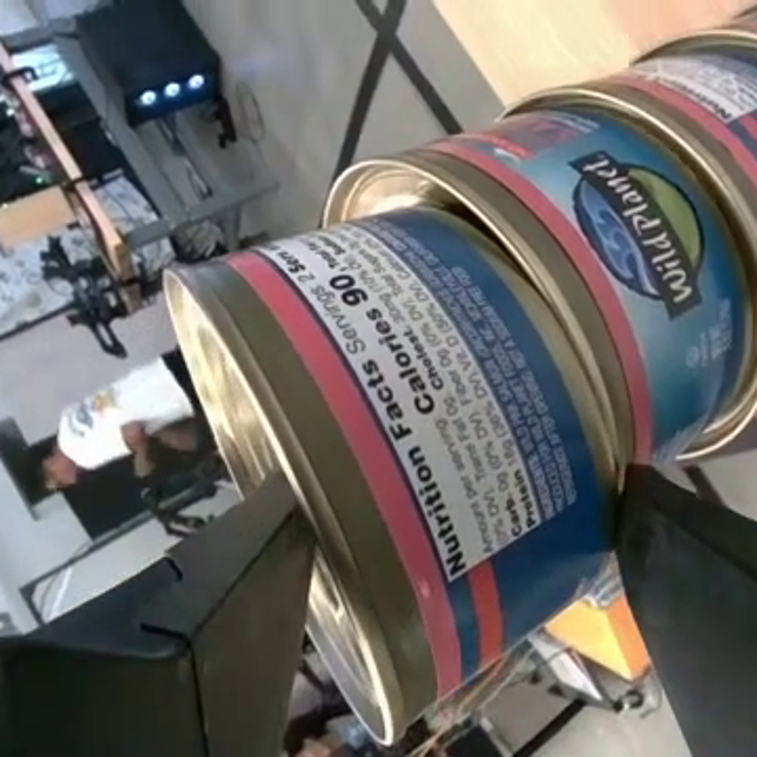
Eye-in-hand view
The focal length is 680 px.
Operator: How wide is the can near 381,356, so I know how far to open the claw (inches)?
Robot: 1.7
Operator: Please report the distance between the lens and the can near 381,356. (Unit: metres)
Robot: 0.087
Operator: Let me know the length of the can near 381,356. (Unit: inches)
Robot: 2.6
